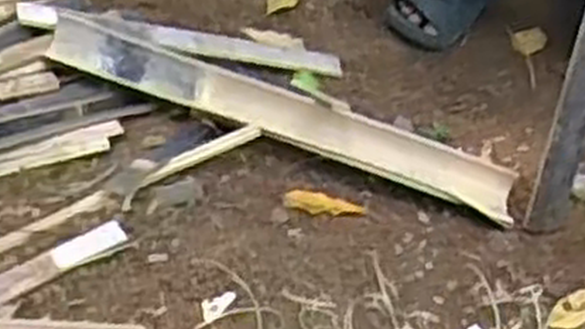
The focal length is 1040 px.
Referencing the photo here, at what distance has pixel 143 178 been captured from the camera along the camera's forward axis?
1.146 meters

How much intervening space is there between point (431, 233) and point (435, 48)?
0.491 m

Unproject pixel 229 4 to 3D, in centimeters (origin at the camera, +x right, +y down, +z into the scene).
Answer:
(-9.8, -24.5, 161.5)

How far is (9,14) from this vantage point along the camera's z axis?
50.24 inches

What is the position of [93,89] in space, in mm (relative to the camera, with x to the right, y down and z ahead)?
(-238, -89, 1242)

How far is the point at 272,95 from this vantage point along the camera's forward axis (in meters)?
1.290

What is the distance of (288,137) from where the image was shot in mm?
1270

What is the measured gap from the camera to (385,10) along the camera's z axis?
1.739 meters

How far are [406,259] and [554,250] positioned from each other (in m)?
0.196

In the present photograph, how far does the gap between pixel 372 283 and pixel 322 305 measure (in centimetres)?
8.0

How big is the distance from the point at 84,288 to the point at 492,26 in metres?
0.962

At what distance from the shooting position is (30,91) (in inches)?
47.52

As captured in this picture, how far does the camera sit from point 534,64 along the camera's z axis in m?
1.739

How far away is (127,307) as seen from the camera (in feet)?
3.419

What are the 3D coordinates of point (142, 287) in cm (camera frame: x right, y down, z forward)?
(-15.5, 12.7, 106.2)

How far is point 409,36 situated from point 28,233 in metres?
0.802

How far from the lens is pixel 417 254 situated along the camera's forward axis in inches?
48.75
